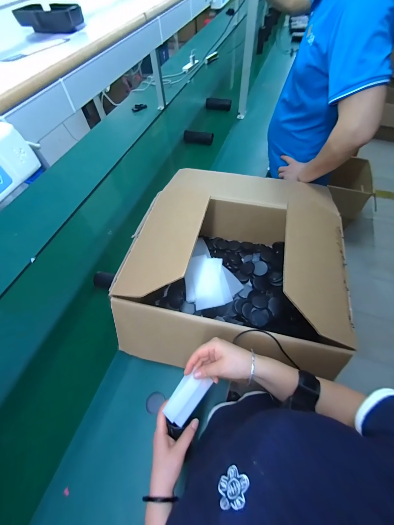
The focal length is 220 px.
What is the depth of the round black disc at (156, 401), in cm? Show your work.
Endpoints: (160, 392), (148, 412)
True size ≈ 6.5 cm
Apparent size = √((160 - 148)² + (412 - 392)²) = 23 px
Depth = focal length · true size / apparent size = 220 · 6.5 / 23 = 62.2 cm
